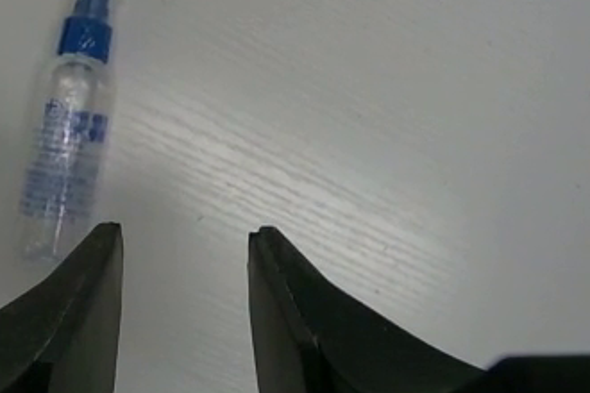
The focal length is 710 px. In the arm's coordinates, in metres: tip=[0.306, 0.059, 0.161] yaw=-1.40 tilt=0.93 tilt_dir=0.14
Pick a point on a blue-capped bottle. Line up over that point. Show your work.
Blue-capped bottle: at (70, 131)
Spot straight below the gripper: (172, 215)
Offset right in the picture ≈ -0.043 m
Offset up in the picture ≈ 0.036 m
Picture right, in the arm's axes = (cos(yaw), sin(yaw)) = (cos(-1.40), sin(-1.40)) = (0.170, -0.985)
Picture up, in the arm's axes = (-sin(yaw), cos(yaw)) = (0.985, 0.170)
Move = offset right × picture right + offset up × picture up = -0.043 × (0.170, -0.985) + 0.036 × (0.985, 0.170) = (0.028, 0.048) m
New position = tip + move = (0.306, 0.059) + (0.028, 0.048) = (0.334, 0.107) m
Distance to move = √(0.028² + 0.048²) = 0.056 m
Lined up already (within 0.02 m)? 0.056 ≥ 0.02, so no
